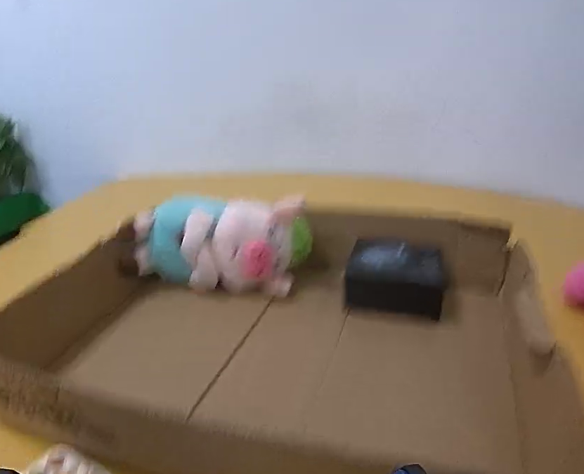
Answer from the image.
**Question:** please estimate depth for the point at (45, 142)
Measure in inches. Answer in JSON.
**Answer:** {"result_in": 43.9}

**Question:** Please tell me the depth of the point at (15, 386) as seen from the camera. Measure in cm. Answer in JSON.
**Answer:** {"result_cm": 23.9}

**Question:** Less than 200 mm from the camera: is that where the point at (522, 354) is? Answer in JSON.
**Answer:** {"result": false}

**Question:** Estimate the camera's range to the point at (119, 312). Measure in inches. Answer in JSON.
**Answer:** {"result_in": 17.1}

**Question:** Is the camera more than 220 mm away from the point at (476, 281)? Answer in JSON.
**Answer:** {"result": true}

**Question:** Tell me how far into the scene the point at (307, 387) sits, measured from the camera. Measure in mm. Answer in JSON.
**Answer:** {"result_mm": 322}

